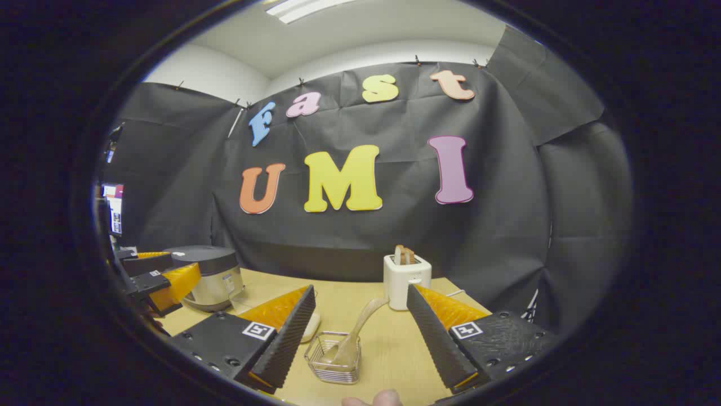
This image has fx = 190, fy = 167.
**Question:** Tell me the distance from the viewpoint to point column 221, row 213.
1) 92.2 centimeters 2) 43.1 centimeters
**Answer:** 1

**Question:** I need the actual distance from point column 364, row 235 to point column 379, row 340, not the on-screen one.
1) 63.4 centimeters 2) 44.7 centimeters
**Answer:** 2

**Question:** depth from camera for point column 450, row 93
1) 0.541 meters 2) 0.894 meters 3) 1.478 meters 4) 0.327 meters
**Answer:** 1

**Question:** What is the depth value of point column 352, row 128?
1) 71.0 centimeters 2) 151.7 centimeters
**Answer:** 1

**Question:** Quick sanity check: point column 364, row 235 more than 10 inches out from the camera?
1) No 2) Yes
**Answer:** 2

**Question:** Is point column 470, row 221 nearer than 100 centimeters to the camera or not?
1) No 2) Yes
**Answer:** 2

